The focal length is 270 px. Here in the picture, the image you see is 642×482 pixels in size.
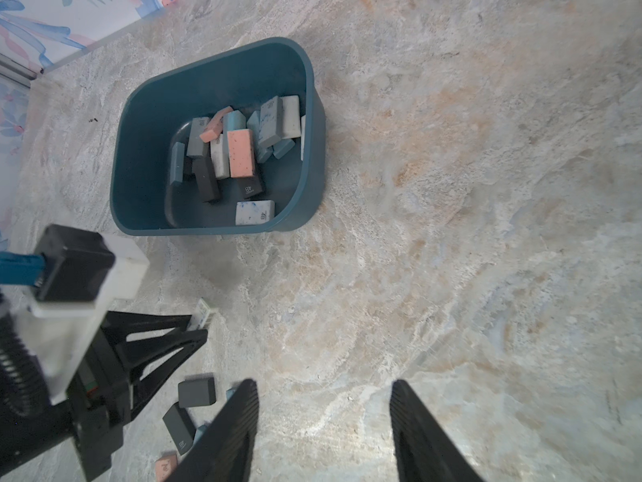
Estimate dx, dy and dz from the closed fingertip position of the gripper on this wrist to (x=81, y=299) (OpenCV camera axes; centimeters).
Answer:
(-13.5, -2.0, 5.8)

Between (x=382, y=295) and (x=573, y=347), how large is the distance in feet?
0.449

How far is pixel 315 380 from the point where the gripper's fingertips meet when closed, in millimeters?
177

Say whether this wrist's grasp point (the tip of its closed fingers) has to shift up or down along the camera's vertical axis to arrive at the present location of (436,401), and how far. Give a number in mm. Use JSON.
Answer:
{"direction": "down", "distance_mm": 70}

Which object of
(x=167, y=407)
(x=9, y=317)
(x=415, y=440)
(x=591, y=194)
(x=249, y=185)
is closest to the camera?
(x=415, y=440)

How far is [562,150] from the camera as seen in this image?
20.2 cm

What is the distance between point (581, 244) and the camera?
191 millimetres

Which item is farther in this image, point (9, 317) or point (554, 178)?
point (554, 178)

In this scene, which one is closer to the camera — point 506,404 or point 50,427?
point 50,427

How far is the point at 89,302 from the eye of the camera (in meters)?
0.156

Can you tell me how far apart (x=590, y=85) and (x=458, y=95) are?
9.1cm

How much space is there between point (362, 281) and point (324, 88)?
0.638 ft

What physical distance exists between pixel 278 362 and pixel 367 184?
0.610 ft

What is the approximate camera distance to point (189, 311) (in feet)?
1.067

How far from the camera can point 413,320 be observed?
0.229 meters

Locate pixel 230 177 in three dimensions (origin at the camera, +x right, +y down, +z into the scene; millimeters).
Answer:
(-107, -69, 322)

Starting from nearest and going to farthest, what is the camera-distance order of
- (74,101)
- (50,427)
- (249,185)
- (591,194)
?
1. (50,427)
2. (591,194)
3. (249,185)
4. (74,101)

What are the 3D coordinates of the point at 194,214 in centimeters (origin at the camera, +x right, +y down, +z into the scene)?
(-15.6, -3.0, 33.7)

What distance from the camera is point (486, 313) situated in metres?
0.209

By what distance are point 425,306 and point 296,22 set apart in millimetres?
322

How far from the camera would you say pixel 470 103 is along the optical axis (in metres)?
0.231

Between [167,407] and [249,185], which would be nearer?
[249,185]

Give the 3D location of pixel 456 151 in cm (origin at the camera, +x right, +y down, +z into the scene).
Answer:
(11.7, -7.2, 23.2)

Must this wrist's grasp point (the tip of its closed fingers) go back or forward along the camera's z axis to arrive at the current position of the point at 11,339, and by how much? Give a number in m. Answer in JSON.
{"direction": "forward", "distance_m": 0.038}

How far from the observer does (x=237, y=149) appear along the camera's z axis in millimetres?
280

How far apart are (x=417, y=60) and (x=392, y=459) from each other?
1.084 feet

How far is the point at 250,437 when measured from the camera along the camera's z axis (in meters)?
0.085
